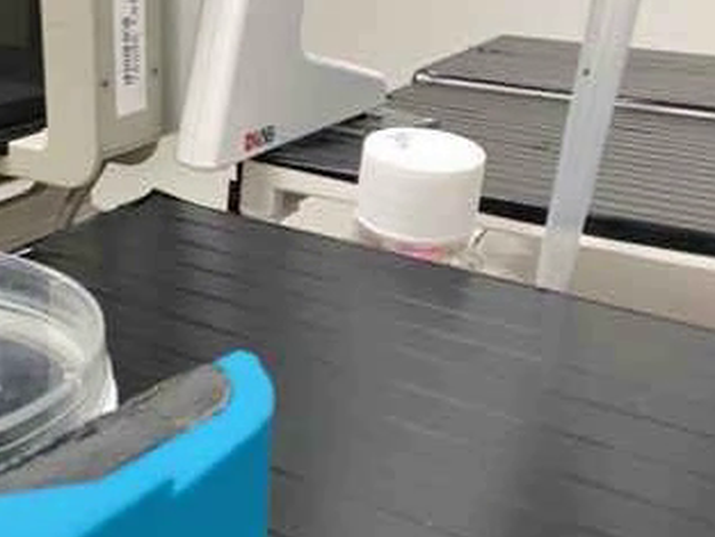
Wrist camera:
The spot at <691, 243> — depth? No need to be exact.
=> About 39 cm from the camera.
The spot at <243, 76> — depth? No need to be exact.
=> About 39 cm from the camera.
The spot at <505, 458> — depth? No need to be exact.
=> About 21 cm from the camera.
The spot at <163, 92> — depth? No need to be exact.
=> About 41 cm from the camera.
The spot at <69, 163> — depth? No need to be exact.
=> About 38 cm from the camera.
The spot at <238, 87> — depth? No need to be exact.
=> About 39 cm from the camera.
